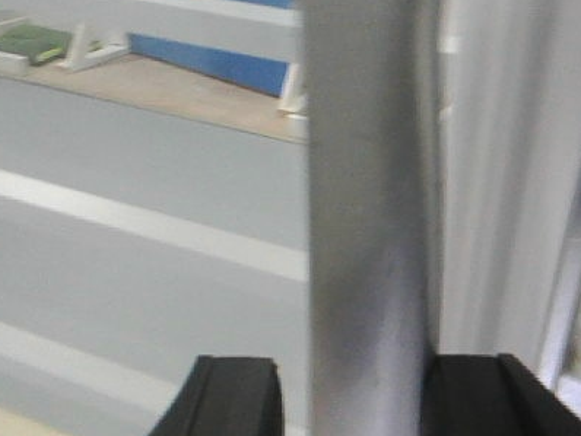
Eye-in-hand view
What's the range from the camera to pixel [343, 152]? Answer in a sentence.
In camera coordinates, pixel [343, 152] has a depth of 11.2 centimeters.
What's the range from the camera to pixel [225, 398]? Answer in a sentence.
In camera coordinates, pixel [225, 398] has a depth of 9.4 centimeters.
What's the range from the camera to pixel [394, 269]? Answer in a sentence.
In camera coordinates, pixel [394, 269] has a depth of 11.9 centimeters.
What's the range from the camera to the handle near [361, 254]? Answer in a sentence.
In camera coordinates, the handle near [361, 254] has a depth of 11.9 centimeters.
